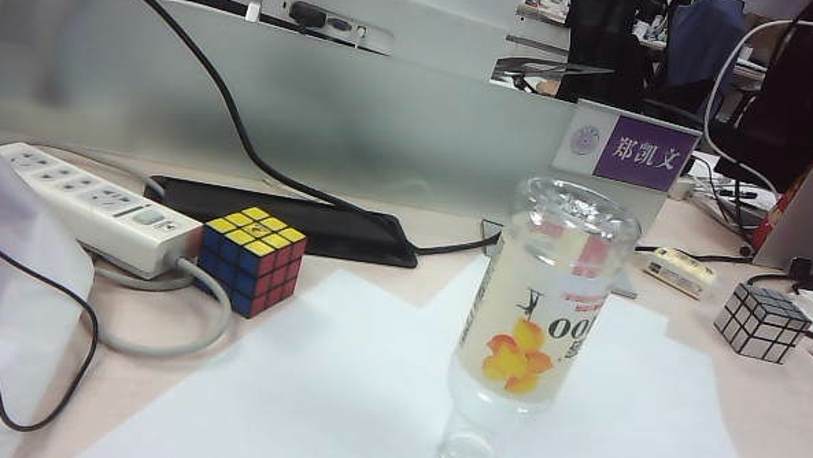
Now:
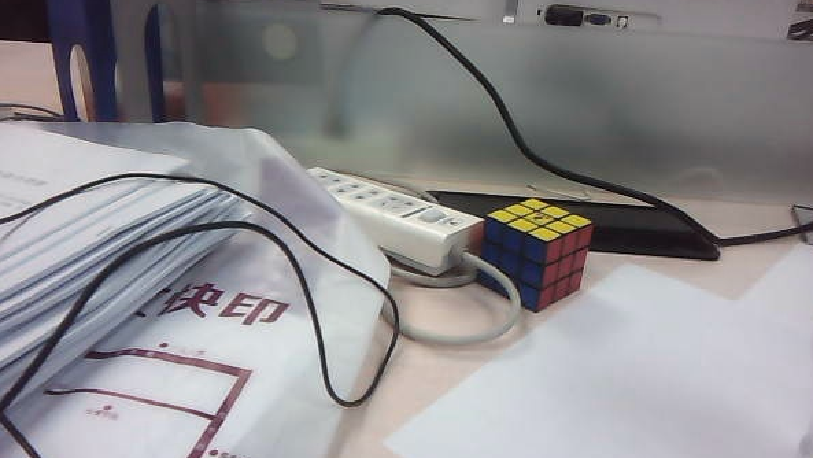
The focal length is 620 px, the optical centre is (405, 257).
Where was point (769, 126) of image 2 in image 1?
[469, 152]
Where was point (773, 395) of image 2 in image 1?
[432, 395]
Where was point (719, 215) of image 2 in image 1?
[425, 224]
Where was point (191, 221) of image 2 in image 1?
out of view
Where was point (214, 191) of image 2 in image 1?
out of view
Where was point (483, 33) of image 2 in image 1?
[220, 26]
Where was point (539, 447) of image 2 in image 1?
out of view
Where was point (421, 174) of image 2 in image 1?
[148, 156]
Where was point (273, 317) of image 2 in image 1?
out of view
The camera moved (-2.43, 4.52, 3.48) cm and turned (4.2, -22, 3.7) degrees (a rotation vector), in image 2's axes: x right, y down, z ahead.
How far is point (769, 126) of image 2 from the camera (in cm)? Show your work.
Same point in image 1: (469, 152)
Lens distortion: small
Without the rotation = (469, 152) rotated by (-4.2, 22, -3.7) degrees = (724, 176)
Parallax in y = 176 - 126 = 50 px
Pixels from centre = 176 - 257 = -81 px
Depth = (focal length * move down - pixels from centre * move ahead) / parallax = (620 * 4.52 - (-81) * 3.48) / 50 = (2802.4 - (-281.88)) / 50 = 3084.28 / 50 = 61.7 cm
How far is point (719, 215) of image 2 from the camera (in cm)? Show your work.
Same point in image 1: (425, 224)
Lens distortion: small
Without the rotation = (425, 224) rotated by (-4.2, 22, -3.7) degrees = (678, 260)
Parallax in y = 260 - 215 = 45 px
Pixels from centre = 260 - 257 = 3 px
Depth = (focal length * move down - pixels from centre * move ahead) / parallax = (620 * 4.52 - 3 * 3.48) / 45 = (2802.4 - 10.44) / 45 = 2791.96 / 45 = 62.0 cm
